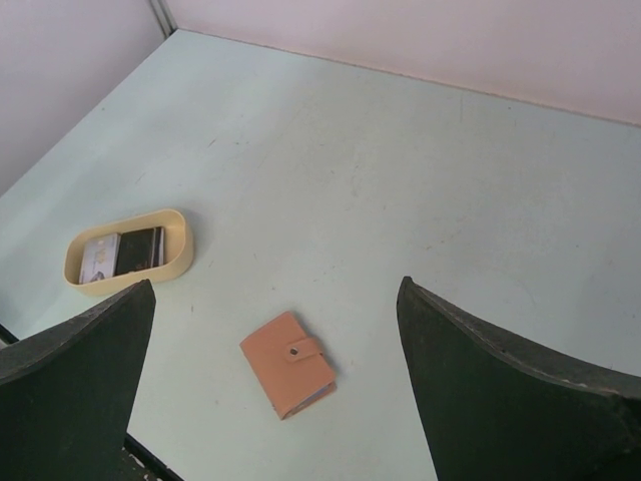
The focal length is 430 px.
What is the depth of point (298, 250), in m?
0.610
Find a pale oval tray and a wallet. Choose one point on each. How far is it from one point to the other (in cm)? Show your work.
Pale oval tray: at (167, 219), depth ≈ 66.2 cm
Wallet: at (294, 373), depth ≈ 49.8 cm
Gap in the image plane ≈ 26.4 cm
Depth gap = 66.2 - 49.8 = 16.4 cm
Total distance = √(gap in the image plane² + depth gap²) = √(26.4² + 16.4²) = 31.1 cm
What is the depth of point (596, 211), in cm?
54.6
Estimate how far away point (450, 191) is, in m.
0.607
